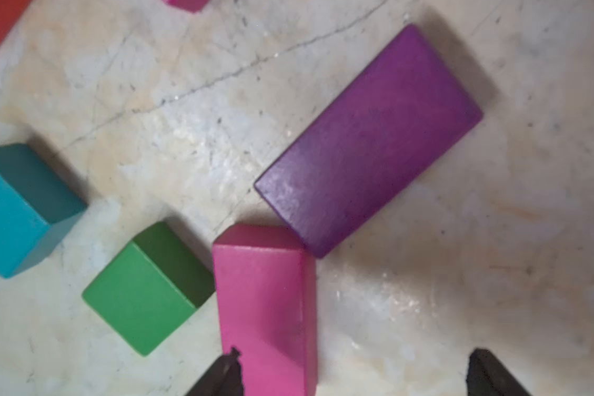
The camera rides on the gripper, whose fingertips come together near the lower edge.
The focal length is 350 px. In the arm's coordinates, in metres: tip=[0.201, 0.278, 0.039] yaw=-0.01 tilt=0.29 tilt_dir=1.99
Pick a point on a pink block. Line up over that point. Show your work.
Pink block: pixel (265, 324)
Going straight down, the gripper lands at: (360, 319)
Gap right in the picture ≈ -0.027 m
Gap up in the picture ≈ 0.007 m
Picture right, in the arm's axes = (cos(yaw), sin(yaw)) = (cos(-0.01), sin(-0.01)) = (1.000, -0.010)
Picture up, in the arm's axes = (-sin(yaw), cos(yaw)) = (0.010, 1.000)
Move = gap right × picture right + gap up × picture up = -0.027 × (1.000, -0.010) + 0.007 × (0.010, 1.000) = (-0.027, 0.007) m
Goal = tip + move = (0.201, 0.278) + (-0.027, 0.007) = (0.174, 0.285) m
Length of the move = √((-0.027)² + 0.007²) = 0.028 m
Lined up before moving (within 0.02 m)? 0.028 ≥ 0.02, so no
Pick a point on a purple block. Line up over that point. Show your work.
Purple block: pixel (369, 140)
Going straight down, the gripper lands at: (360, 319)
Gap right in the picture ≈ 0.003 m
Gap up in the picture ≈ 0.060 m
Picture right, in the arm's axes = (cos(yaw), sin(yaw)) = (cos(-0.01), sin(-0.01)) = (1.000, -0.010)
Picture up, in the arm's axes = (-sin(yaw), cos(yaw)) = (0.010, 1.000)
Move = gap right × picture right + gap up × picture up = 0.003 × (1.000, -0.010) + 0.060 × (0.010, 1.000) = (0.004, 0.060) m
Goal = tip + move = (0.201, 0.278) + (0.004, 0.060) = (0.205, 0.338) m
Length of the move = √(0.004² + 0.060²) = 0.060 m
Lined up before moving (within 0.02 m)? 0.060 ≥ 0.02, so no
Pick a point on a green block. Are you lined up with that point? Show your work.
Green block: pixel (148, 288)
Going straight down, the gripper lands at: (360, 319)
Gap right in the picture ≈ -0.066 m
Gap up in the picture ≈ 0.014 m
Picture right, in the arm's axes = (cos(yaw), sin(yaw)) = (cos(-0.01), sin(-0.01)) = (1.000, -0.010)
Picture up, in the arm's axes = (-sin(yaw), cos(yaw)) = (0.010, 1.000)
Move = gap right × picture right + gap up × picture up = -0.066 × (1.000, -0.010) + 0.014 × (0.010, 1.000) = (-0.066, 0.015) m
Goal = tip + move = (0.201, 0.278) + (-0.066, 0.015) = (0.135, 0.293) m
Length of the move = √((-0.066)² + 0.015²) = 0.068 m
Lined up (within 0.02 m)? 0.068 ≥ 0.02, so no
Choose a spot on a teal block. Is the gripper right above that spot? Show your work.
Teal block: pixel (10, 209)
Going straight down, the gripper lands at: (360, 319)
Gap right in the picture ≈ -0.110 m
Gap up in the picture ≈ 0.037 m
Picture right, in the arm's axes = (cos(yaw), sin(yaw)) = (cos(-0.01), sin(-0.01)) = (1.000, -0.010)
Picture up, in the arm's axes = (-sin(yaw), cos(yaw)) = (0.010, 1.000)
Move = gap right × picture right + gap up × picture up = -0.110 × (1.000, -0.010) + 0.037 × (0.010, 1.000) = (-0.110, 0.038) m
Goal = tip + move = (0.201, 0.278) + (-0.110, 0.038) = (0.091, 0.316) m
Length of the move = √((-0.110)² + 0.038²) = 0.116 m
Lined up (within 0.02 m)? 0.116 ≥ 0.02, so no
